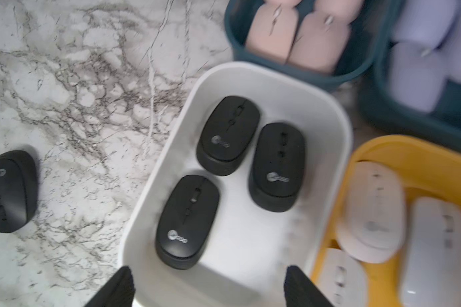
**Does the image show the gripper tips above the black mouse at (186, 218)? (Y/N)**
N

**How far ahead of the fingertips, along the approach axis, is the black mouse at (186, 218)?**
125 mm

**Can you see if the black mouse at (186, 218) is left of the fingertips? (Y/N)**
Y

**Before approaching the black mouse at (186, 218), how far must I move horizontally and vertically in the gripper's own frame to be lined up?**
left 28 mm / down 76 mm

